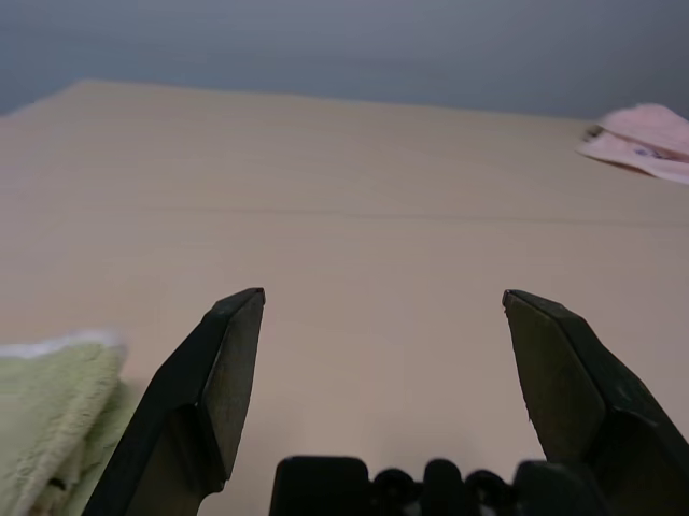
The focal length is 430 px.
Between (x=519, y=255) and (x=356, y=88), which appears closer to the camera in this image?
(x=519, y=255)

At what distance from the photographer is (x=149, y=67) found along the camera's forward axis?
84.4 centimetres

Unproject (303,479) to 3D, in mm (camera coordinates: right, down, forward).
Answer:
(-7, 33, 63)

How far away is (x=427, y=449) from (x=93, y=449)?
143 millimetres

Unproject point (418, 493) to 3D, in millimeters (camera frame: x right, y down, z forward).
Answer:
(10, 34, 62)

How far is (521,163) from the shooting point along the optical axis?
0.628 m

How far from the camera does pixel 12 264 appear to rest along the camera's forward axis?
280mm

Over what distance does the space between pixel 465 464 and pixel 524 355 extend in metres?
0.105

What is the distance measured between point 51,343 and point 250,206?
0.684 feet

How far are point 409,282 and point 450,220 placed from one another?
0.132 metres

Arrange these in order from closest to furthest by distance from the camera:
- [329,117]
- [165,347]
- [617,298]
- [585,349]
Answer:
[585,349] → [165,347] → [617,298] → [329,117]

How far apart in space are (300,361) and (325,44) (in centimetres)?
79.2

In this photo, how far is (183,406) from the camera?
0.072 meters

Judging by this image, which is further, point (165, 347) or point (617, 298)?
point (617, 298)

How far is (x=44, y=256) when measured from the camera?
0.293 meters

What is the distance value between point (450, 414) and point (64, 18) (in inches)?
38.90

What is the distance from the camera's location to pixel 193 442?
0.076 metres

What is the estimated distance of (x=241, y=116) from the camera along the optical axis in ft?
2.287

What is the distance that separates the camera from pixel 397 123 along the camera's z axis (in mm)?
777

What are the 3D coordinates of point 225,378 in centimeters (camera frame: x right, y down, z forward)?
(-2.5, 2.4, 8.7)

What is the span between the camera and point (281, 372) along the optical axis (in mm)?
226

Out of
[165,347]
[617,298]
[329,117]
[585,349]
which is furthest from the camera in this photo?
[329,117]

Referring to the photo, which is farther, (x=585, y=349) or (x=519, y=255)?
(x=519, y=255)
